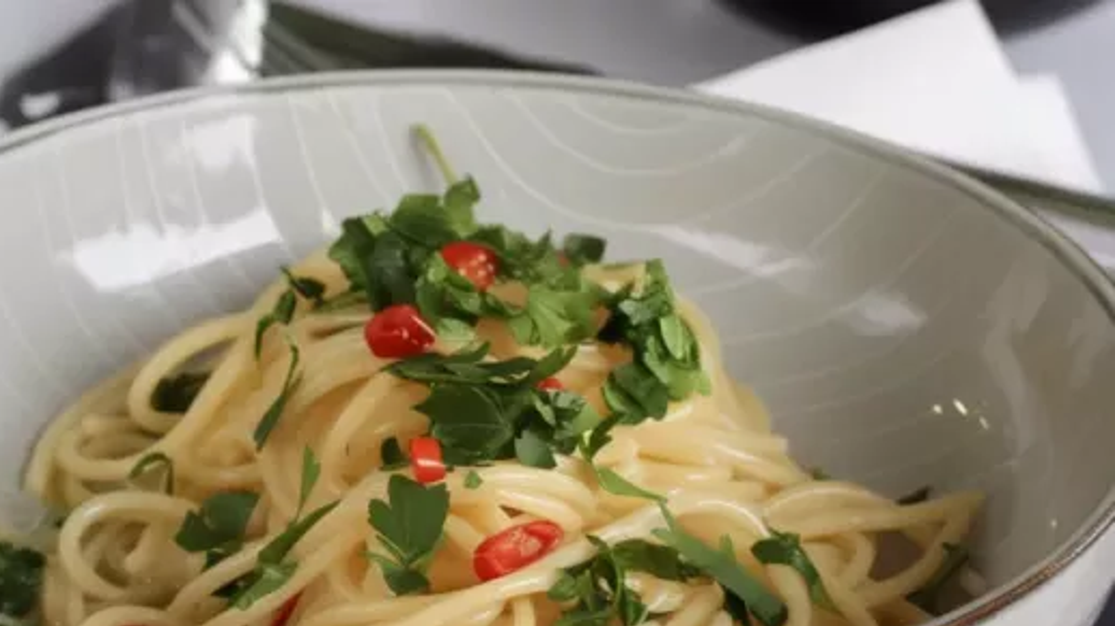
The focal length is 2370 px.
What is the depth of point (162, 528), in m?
0.38
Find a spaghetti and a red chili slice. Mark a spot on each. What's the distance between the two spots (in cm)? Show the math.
Spaghetti: at (435, 491), depth ~ 34.0 cm
Red chili slice: at (515, 549), depth ~ 34.6 cm
Difference in the image plane ~ 1.4 cm
Depth difference = 34.6 - 34.0 = 0.6 cm
Total distance = sqrt(difference in the image plane**2 + depth difference**2) = sqrt(1.4**2 + 0.6**2) = 1.5 cm
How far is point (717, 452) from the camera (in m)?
0.38
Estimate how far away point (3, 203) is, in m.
0.41
